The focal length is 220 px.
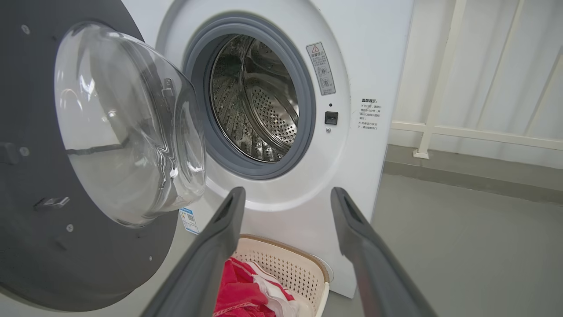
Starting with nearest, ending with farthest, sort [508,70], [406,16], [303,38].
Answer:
[406,16], [303,38], [508,70]

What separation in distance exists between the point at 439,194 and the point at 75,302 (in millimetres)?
1222

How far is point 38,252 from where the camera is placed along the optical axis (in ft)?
0.559

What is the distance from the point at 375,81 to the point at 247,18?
0.821ft

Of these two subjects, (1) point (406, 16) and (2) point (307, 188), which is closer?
(1) point (406, 16)

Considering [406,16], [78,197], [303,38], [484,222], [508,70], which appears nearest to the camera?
[78,197]

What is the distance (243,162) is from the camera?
573mm

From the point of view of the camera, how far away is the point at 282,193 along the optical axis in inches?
20.23

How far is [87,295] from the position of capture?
0.718 ft

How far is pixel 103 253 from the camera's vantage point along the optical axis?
9.06 inches

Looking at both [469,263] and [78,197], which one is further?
[469,263]

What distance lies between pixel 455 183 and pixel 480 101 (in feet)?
1.491

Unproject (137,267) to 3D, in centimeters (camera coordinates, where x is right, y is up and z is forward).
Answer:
(-19.0, -12.0, 28.2)

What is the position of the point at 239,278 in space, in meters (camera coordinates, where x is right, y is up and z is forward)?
(-0.107, -0.268, 0.565)

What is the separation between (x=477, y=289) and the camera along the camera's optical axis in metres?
0.575

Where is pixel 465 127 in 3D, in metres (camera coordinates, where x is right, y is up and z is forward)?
(0.933, 0.247, 1.060)

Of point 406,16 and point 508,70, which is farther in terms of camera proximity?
point 508,70

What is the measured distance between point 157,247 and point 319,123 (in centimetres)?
34.0

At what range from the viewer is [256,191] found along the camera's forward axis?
552 millimetres

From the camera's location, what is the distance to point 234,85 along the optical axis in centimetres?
81.6

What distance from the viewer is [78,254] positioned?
202 mm

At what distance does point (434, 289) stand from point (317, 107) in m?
0.600

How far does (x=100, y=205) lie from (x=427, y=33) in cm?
140.0
